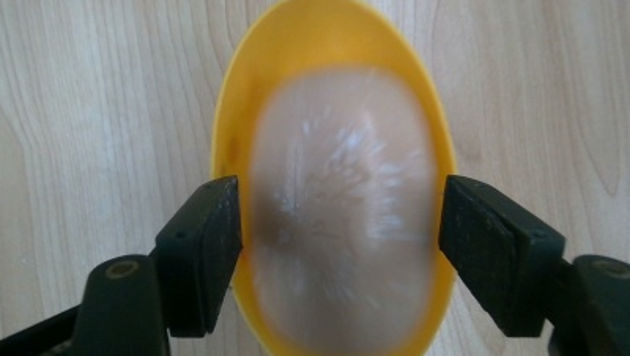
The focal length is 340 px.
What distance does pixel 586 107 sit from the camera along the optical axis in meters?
0.16

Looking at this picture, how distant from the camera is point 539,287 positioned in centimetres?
6.9

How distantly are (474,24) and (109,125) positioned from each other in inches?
7.17

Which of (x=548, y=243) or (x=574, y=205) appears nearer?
(x=548, y=243)

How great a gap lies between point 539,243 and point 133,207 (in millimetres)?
163

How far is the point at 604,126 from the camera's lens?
161 mm

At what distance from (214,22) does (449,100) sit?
118 millimetres

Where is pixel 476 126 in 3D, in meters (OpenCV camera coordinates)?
(0.077, -0.024, 0.162)

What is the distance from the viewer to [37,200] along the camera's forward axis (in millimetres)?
164

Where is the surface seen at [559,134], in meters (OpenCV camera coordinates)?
(0.116, -0.020, 0.161)

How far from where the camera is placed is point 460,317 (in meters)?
0.16

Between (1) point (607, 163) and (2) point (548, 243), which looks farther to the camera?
(1) point (607, 163)

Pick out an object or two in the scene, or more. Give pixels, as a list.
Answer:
- egg [344,213]

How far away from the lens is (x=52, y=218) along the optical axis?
16.4 cm

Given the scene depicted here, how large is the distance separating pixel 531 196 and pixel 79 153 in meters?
0.22

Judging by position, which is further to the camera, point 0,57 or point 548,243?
point 0,57

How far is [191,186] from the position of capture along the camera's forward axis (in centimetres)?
16.3

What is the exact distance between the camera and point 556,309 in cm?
6.7
